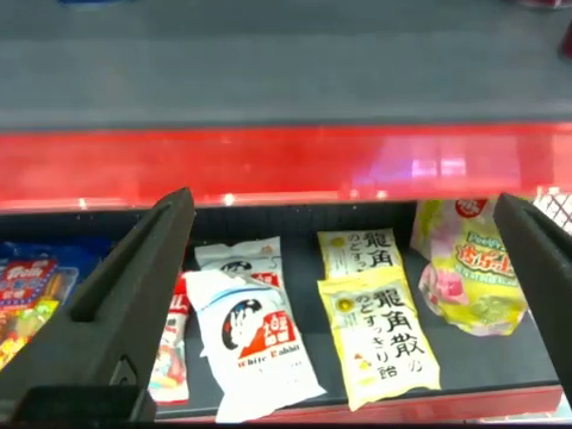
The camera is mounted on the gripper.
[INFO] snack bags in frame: True
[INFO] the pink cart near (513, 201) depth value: No pink cart visible
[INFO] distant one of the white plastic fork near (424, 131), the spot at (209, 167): Not in the image
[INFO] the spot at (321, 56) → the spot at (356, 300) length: 38.3 cm
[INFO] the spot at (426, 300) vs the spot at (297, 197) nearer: The spot at (297, 197)
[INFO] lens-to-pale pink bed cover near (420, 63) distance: Can't see any pale pink bed cover
